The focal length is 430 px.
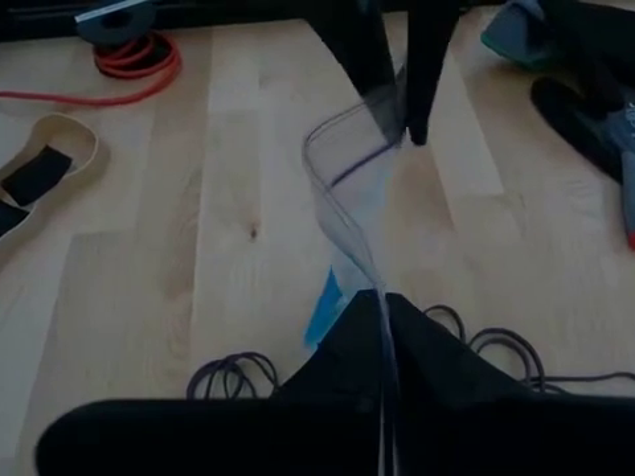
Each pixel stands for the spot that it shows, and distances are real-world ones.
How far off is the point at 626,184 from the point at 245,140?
274mm

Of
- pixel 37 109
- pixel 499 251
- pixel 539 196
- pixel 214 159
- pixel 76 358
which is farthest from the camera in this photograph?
pixel 37 109

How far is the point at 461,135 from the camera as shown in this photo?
0.329m

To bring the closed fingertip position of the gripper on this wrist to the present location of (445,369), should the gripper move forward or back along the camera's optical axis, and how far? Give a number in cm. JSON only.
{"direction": "back", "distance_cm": 4.4}

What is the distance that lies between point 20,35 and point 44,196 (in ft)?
0.721

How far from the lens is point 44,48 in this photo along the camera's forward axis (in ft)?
1.346

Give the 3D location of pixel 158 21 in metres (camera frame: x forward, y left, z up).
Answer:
(0.408, 0.149, 0.203)

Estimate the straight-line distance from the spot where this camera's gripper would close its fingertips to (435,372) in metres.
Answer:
0.044

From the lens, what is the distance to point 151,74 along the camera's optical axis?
380 mm

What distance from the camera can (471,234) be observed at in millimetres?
281

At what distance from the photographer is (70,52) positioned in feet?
1.328

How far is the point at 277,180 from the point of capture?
1.028 ft

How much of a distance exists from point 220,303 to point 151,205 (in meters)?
0.095

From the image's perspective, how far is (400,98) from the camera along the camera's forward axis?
141 millimetres

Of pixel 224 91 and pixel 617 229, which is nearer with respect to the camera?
pixel 617 229

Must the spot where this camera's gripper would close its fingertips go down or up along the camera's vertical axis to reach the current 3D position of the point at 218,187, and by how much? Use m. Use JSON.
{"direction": "up", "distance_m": 0.056}

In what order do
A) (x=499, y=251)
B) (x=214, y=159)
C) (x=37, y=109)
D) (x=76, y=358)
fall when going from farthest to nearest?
(x=37, y=109) > (x=214, y=159) > (x=499, y=251) > (x=76, y=358)

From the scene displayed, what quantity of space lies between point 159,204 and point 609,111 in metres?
0.341

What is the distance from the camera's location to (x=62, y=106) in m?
0.366

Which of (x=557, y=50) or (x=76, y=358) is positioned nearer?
(x=76, y=358)

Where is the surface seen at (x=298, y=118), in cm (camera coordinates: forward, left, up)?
(34.6, 1.5, 9.6)

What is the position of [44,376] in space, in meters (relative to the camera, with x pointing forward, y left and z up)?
(0.247, 0.154, -0.078)

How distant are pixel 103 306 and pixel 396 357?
23.9 centimetres

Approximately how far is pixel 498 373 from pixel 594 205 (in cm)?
28.1

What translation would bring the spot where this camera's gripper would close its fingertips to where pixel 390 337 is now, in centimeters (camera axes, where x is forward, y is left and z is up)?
(-2.6, 0.1, 0.0)

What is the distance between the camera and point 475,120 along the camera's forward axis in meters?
0.336
